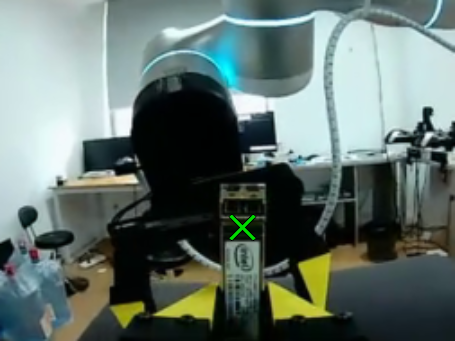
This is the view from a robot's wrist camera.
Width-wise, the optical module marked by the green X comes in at 15 millimeters.
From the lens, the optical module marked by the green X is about 117 millimeters away.
